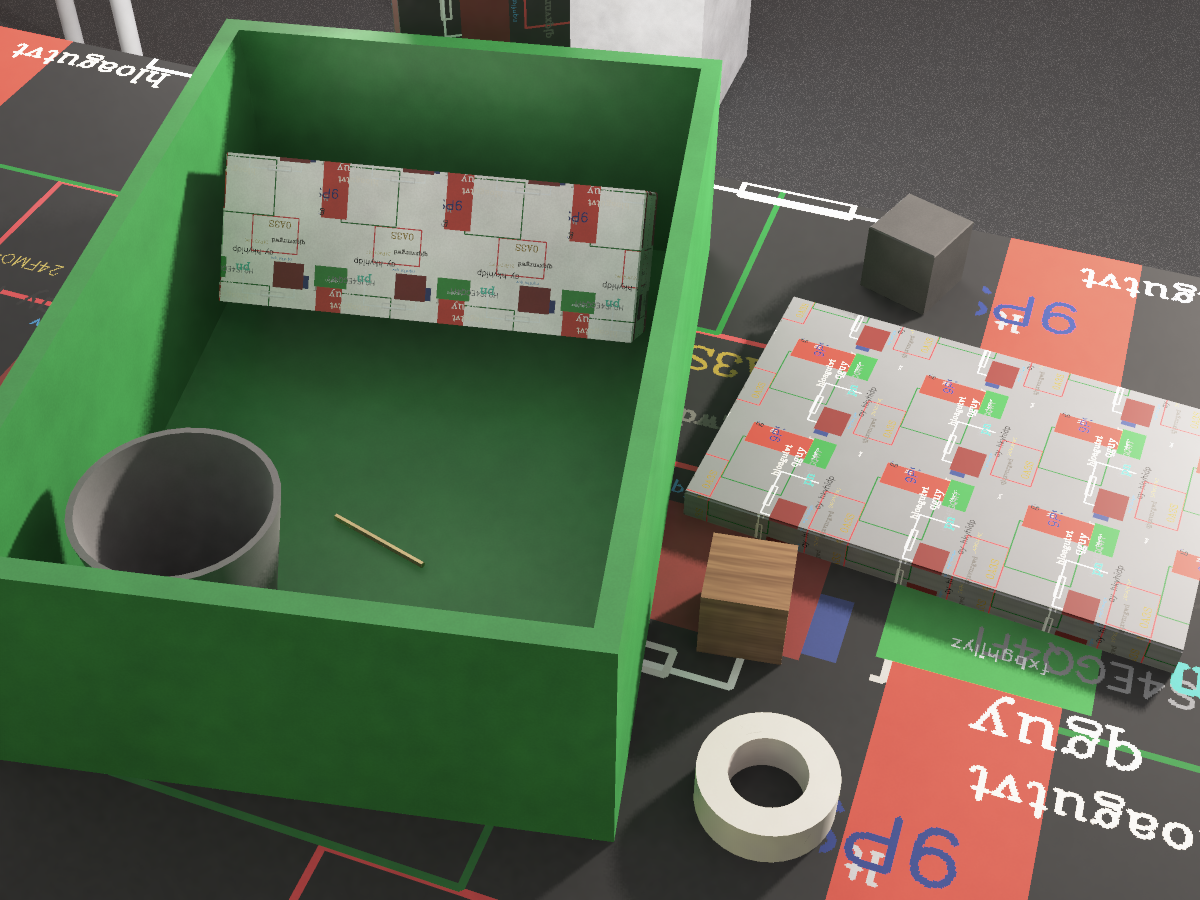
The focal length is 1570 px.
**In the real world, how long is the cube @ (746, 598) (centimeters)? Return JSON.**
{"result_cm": 5.1}

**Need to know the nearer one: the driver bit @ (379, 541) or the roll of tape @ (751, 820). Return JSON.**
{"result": "roll of tape"}

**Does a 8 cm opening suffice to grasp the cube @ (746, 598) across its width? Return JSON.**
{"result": true}

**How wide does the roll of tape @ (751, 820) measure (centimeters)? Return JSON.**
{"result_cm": 5.7}

